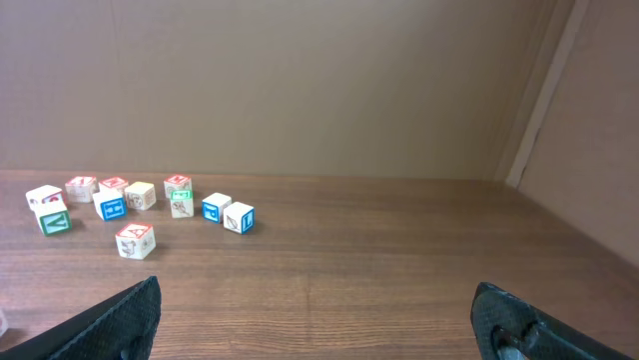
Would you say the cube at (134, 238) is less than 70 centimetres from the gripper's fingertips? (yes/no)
yes
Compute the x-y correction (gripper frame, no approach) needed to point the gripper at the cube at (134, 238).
21.1 centimetres left, 14.5 centimetres down
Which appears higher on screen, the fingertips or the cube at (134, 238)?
the cube at (134, 238)
